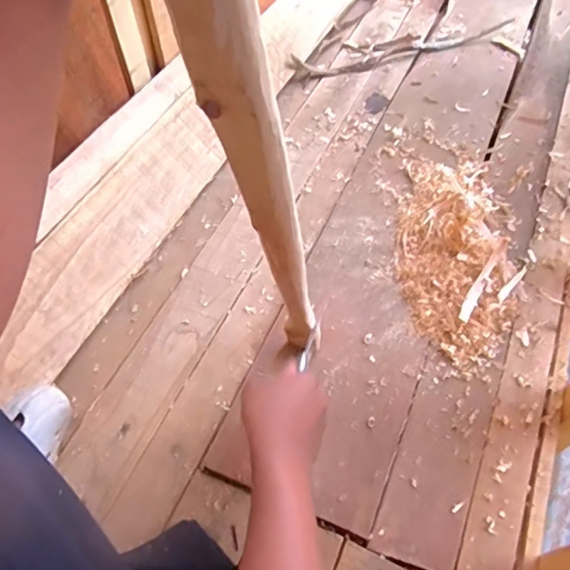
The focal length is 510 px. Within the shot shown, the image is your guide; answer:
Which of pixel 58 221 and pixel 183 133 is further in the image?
pixel 183 133

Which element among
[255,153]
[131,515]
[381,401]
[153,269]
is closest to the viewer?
[255,153]

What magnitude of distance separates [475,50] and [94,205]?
0.844 m

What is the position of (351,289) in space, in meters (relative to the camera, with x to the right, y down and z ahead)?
(0.092, 0.006, 0.709)

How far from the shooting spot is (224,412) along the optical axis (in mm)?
620

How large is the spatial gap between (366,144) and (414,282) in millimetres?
316

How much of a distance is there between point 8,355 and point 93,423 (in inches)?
4.89

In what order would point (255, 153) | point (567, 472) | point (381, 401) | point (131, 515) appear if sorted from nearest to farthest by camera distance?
point (255, 153), point (131, 515), point (381, 401), point (567, 472)

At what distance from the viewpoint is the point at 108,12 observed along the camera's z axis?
712 mm

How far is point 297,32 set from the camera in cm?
101.9

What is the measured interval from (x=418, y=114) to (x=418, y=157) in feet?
0.406

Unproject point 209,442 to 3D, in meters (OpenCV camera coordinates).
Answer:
(-0.087, 0.183, 0.597)

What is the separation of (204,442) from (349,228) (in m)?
0.380

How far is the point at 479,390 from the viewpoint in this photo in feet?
2.053

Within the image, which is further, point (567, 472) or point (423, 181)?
point (567, 472)

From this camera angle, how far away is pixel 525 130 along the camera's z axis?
911 millimetres

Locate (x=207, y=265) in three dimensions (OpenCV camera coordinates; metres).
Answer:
(-0.112, -0.028, 0.746)

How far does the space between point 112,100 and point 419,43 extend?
668mm

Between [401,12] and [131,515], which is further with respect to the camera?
[401,12]

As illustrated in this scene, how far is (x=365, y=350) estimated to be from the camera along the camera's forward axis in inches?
25.85

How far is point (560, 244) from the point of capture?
761 millimetres

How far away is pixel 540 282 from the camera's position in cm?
71.8

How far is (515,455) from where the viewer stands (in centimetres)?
58.4
